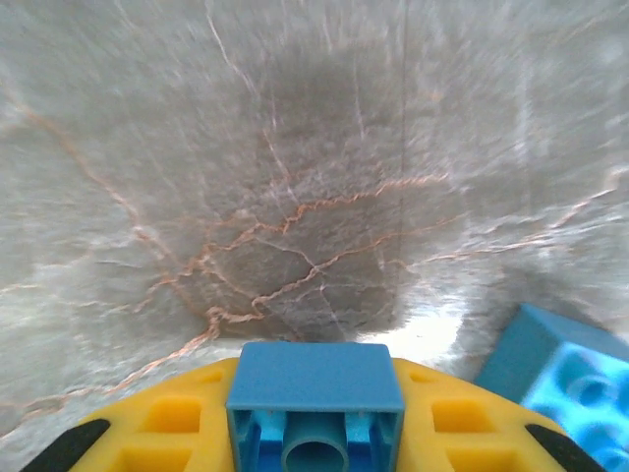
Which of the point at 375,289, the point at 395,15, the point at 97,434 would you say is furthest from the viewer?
the point at 375,289

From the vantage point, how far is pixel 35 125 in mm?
87

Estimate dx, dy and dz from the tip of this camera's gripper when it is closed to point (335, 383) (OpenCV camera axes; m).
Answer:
(0.004, -0.008, -0.022)

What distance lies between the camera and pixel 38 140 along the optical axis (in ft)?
0.288

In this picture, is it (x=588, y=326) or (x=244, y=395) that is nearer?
(x=244, y=395)

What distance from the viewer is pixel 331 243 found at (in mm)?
97

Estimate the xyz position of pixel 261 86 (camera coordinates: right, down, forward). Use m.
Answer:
(-0.011, -0.033, 0.085)

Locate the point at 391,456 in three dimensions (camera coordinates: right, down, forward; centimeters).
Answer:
(1.5, 4.1, 7.2)

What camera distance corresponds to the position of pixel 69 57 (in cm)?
8.2

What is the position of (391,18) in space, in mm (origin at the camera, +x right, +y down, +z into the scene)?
(17, -46, 81)

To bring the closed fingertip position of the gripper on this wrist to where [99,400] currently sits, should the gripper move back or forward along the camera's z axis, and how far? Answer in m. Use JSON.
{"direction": "forward", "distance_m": 0.017}

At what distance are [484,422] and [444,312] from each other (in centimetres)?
3.7

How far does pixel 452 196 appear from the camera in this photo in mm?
94

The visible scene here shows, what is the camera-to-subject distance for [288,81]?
85mm

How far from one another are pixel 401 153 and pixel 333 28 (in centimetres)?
3.1

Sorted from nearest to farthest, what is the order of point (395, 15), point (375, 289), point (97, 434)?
point (97, 434) < point (395, 15) < point (375, 289)

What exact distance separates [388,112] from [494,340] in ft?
0.227

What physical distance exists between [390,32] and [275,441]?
89 mm

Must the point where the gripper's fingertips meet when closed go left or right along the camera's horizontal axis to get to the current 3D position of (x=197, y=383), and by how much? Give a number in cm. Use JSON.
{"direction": "left", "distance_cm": 2.4}

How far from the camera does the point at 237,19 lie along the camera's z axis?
8.1 centimetres

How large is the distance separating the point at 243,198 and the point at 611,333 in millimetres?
108

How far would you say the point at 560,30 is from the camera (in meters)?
0.083

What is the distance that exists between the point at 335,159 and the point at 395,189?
0.016 metres

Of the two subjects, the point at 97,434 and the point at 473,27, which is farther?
the point at 473,27

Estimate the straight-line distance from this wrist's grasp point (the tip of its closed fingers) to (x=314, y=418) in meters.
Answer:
0.018

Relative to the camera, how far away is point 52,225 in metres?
0.094
